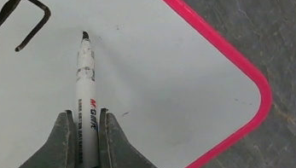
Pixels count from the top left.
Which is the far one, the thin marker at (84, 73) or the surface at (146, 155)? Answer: the surface at (146, 155)
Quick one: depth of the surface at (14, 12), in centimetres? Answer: 18.0 centimetres
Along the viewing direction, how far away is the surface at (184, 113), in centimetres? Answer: 22.0 centimetres
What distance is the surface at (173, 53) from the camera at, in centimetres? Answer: 20.1 centimetres
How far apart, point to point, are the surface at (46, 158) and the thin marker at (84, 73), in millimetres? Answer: 69 millimetres
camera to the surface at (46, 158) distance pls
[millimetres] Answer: 91 millimetres
